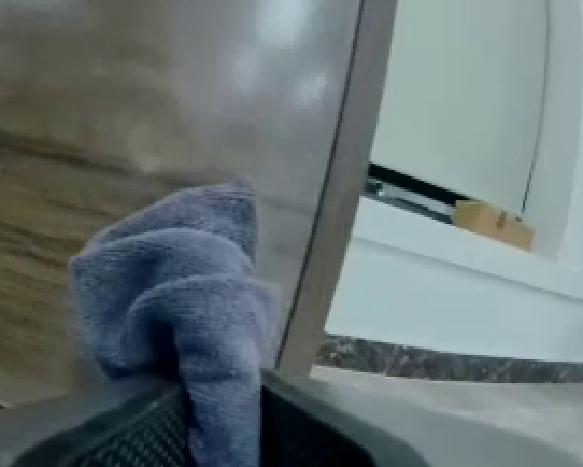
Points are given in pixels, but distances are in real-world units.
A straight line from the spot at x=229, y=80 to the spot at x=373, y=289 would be 765 mm long.
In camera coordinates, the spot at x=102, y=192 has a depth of 131 mm.
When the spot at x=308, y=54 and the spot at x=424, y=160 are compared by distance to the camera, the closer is the spot at x=308, y=54.
